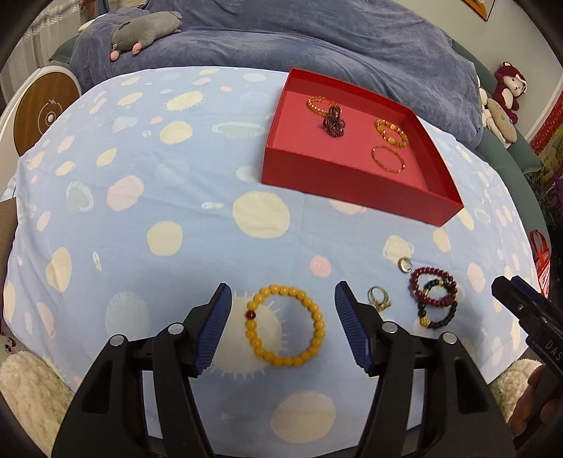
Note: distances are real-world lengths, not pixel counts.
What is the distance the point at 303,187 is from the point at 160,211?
14.1 centimetres

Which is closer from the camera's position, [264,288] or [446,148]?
[264,288]

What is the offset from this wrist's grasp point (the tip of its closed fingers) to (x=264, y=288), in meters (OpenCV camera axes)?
(-0.013, 0.011, 0.032)

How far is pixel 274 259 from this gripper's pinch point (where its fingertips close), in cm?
5.0

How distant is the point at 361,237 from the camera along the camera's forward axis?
20.4 centimetres

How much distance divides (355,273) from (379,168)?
0.528ft

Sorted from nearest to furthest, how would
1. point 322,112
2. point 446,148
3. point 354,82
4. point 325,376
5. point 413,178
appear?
point 325,376 < point 413,178 < point 322,112 < point 446,148 < point 354,82

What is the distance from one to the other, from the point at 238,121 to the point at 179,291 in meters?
0.227

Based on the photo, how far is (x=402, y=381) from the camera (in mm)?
47

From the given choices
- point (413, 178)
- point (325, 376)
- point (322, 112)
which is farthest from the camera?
point (322, 112)

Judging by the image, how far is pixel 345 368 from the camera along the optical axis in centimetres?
14.1

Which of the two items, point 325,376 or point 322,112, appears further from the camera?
point 322,112

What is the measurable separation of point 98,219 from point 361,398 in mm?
295

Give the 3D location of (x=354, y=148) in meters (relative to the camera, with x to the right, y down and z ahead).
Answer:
(0.102, -0.111, 0.276)

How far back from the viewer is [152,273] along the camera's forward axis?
0.502 ft

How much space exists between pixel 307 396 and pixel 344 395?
0.031 meters

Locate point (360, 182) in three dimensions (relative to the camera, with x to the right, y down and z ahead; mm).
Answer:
(75, -44, 193)

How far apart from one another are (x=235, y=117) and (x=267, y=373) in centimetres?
29.9

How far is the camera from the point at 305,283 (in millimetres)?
173

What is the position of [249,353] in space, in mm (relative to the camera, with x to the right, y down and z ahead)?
(-24, 91, 138)

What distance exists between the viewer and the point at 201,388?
11.8 centimetres

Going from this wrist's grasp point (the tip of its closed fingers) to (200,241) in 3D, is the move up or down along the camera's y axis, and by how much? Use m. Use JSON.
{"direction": "up", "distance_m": 0.024}

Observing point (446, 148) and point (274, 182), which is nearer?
point (274, 182)

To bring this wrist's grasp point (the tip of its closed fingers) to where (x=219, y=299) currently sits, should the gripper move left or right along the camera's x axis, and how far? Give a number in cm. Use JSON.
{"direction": "left", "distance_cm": 3.0}

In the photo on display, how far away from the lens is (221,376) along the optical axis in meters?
0.125

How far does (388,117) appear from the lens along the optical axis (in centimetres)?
34.0

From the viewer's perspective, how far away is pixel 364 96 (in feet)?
1.035
